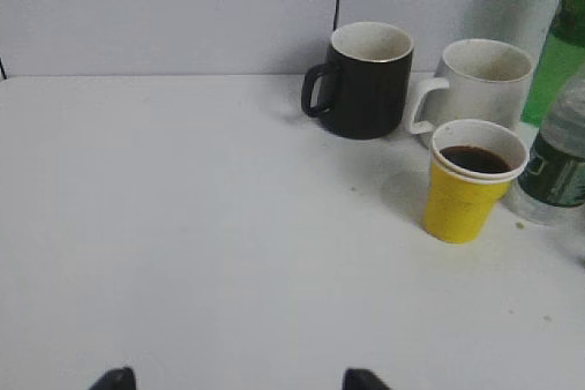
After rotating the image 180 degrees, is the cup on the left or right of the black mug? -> Left.
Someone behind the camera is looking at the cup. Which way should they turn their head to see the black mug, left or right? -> Left.
